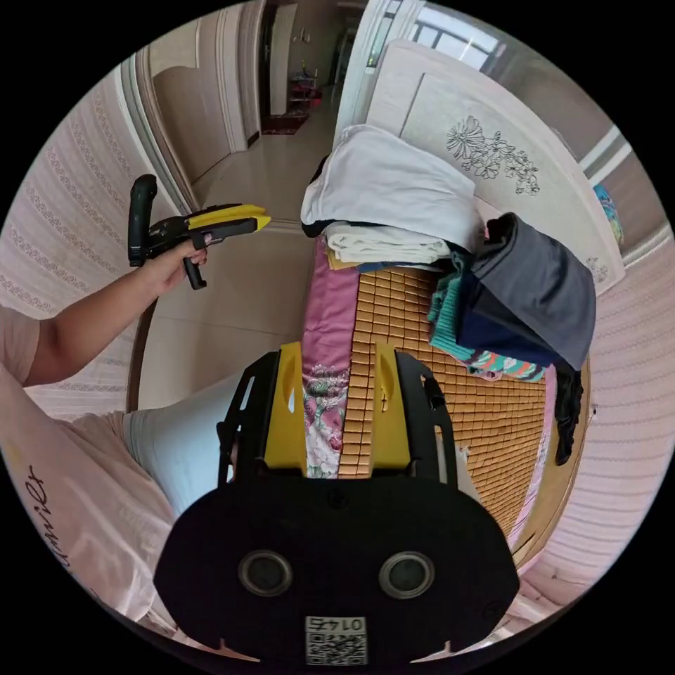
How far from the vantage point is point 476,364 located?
379 mm
